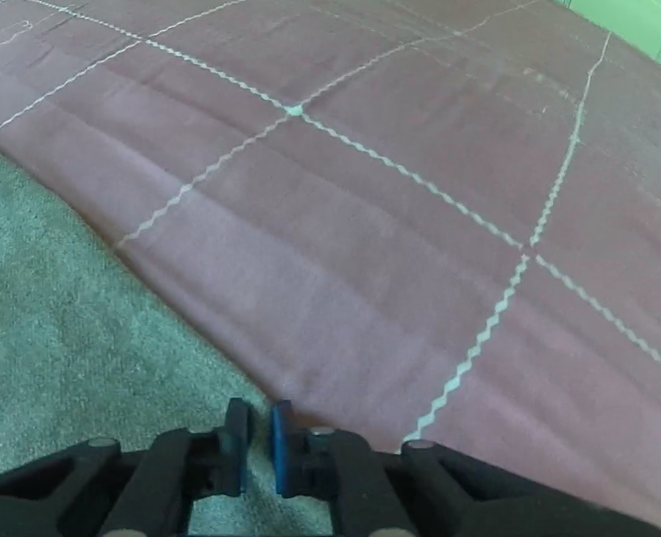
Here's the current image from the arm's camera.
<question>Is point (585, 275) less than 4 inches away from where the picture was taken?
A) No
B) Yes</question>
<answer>A) No</answer>
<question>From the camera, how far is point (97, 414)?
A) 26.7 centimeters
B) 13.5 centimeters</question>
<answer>B) 13.5 centimeters</answer>
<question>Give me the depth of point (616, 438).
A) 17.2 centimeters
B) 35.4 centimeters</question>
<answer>A) 17.2 centimeters</answer>
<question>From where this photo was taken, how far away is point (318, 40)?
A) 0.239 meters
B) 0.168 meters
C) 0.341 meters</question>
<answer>C) 0.341 meters</answer>
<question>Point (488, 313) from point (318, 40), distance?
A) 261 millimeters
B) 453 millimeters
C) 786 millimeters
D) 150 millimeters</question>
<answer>A) 261 millimeters</answer>
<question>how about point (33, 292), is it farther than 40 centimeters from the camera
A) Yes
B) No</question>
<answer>B) No</answer>
